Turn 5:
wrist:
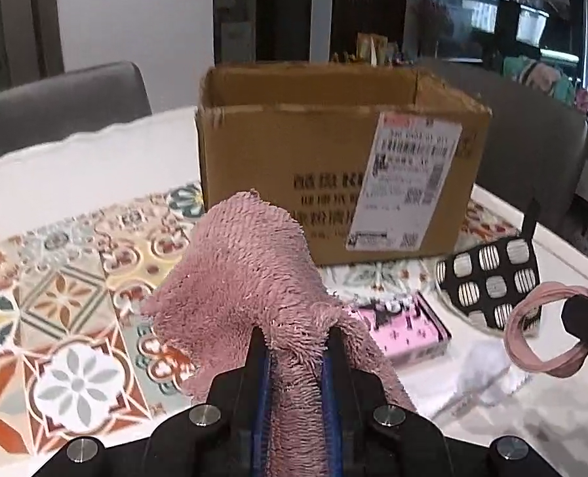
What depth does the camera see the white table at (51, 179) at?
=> 49.8 cm.
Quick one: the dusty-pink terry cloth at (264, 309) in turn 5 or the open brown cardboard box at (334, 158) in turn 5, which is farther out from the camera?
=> The open brown cardboard box.
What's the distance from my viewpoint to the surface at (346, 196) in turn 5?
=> 31.5 cm.
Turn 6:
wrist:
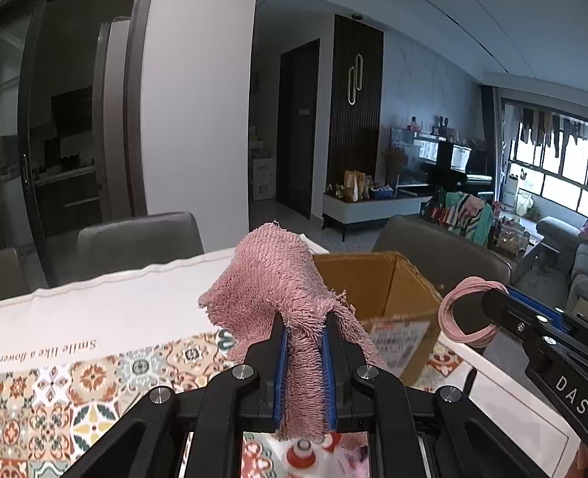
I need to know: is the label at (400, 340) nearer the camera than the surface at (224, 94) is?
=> Yes.
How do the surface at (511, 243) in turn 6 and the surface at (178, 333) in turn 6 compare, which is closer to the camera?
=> The surface at (178, 333) in turn 6.
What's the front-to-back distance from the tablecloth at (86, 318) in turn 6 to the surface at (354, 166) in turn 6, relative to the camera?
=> 237.3 cm.
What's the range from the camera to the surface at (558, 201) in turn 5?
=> 46.2 cm.
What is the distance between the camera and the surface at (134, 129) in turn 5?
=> 63.9 cm.
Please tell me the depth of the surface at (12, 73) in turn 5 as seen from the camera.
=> 122.9 cm.
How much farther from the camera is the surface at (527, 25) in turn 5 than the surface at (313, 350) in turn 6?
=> 296.1 cm.
